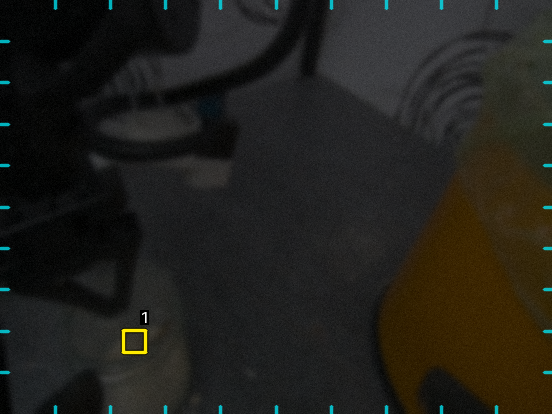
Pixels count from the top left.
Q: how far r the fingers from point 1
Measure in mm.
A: 163
